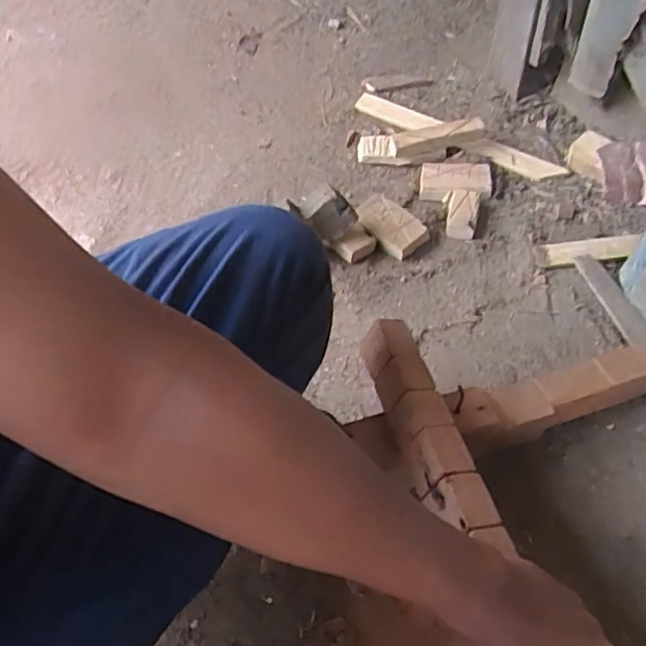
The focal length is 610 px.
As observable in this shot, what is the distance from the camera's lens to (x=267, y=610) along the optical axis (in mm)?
516

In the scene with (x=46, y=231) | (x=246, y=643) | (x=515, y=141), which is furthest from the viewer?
(x=515, y=141)

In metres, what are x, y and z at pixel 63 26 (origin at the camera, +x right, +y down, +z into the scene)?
(-0.499, -0.571, 1.175)

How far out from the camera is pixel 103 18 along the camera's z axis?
1.193 meters

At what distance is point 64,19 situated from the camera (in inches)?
46.67

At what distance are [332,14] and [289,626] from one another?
3.341 ft

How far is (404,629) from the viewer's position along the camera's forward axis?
50.0 centimetres

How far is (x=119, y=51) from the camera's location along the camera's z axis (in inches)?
44.70

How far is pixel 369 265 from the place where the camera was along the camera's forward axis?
0.756 metres

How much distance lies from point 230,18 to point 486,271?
2.360 feet

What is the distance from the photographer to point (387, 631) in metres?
0.502

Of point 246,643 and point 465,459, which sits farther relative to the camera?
point 246,643

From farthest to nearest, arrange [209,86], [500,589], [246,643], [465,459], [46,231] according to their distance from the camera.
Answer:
[209,86]
[246,643]
[465,459]
[500,589]
[46,231]

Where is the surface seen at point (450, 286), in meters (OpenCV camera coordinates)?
(0.152, -0.044, 0.730)

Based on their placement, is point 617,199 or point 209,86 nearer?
point 617,199

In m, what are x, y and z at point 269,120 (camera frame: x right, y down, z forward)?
(-0.083, -0.314, 0.948)

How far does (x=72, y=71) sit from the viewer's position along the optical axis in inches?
42.49

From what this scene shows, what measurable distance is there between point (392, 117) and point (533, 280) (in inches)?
13.96

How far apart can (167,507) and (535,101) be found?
863 millimetres

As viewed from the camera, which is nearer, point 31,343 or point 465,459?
point 31,343

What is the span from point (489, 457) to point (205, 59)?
85.0cm

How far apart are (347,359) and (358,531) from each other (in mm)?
405

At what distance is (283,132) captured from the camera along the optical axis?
937 millimetres
